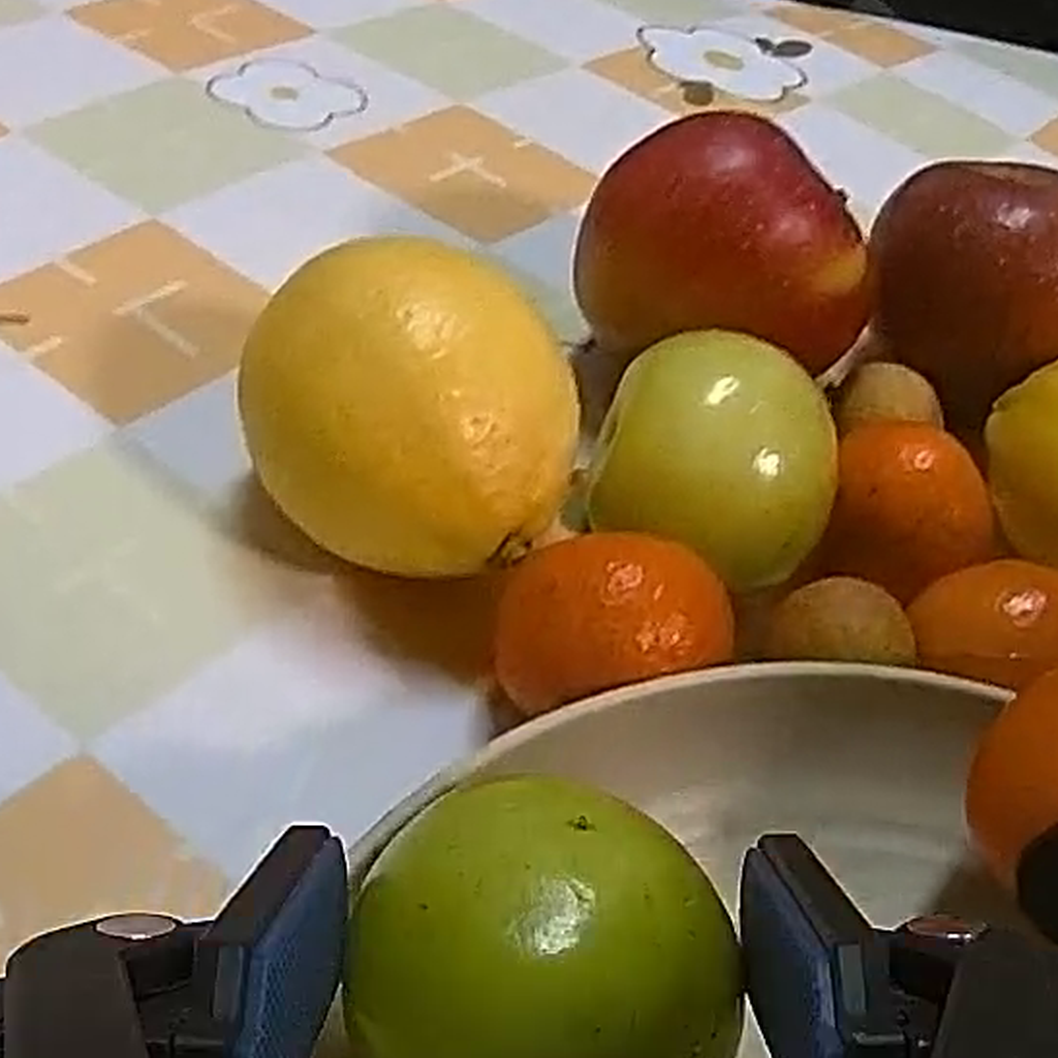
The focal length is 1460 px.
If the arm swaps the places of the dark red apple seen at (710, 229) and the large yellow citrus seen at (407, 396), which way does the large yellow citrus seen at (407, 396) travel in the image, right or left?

right

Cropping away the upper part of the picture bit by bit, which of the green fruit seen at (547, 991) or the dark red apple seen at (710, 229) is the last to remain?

the green fruit

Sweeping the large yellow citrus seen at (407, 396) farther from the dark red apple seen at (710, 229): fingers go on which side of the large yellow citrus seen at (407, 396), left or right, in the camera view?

right

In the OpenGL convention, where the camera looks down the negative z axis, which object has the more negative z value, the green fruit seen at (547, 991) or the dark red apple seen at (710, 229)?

the dark red apple

